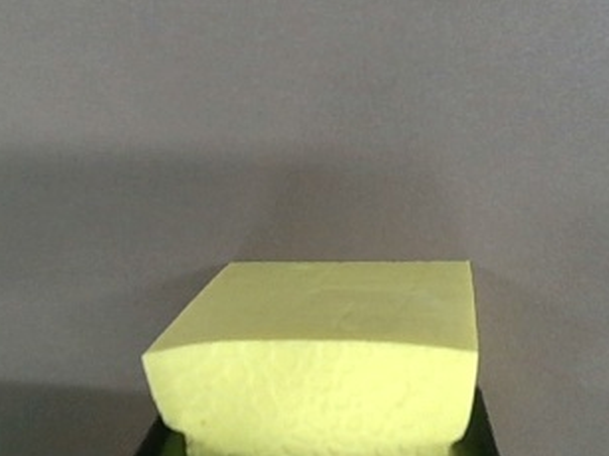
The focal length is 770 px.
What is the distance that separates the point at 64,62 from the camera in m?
0.199

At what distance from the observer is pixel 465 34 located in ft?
0.587

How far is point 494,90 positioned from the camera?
0.591 feet

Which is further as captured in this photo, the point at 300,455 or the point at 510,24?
the point at 510,24

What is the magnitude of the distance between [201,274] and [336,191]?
1.63 inches

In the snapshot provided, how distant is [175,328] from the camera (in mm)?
142

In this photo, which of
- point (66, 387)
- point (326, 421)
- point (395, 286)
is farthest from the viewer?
point (66, 387)

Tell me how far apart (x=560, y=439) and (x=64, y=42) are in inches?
6.33

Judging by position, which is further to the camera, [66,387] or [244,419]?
[66,387]

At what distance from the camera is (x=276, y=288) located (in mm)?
167

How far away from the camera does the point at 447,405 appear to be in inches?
4.93

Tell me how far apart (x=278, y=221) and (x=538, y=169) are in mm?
66

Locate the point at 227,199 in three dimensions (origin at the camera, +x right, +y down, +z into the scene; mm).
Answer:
(-19, -8, 197)

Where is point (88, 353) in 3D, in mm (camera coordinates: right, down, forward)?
(-56, 33, 212)

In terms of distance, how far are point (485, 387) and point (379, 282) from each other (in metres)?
0.048

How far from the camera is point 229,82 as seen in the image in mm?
192

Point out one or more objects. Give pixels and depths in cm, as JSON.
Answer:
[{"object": "yellow block", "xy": [324, 389], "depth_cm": 12.6}]

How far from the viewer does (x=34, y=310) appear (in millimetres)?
213
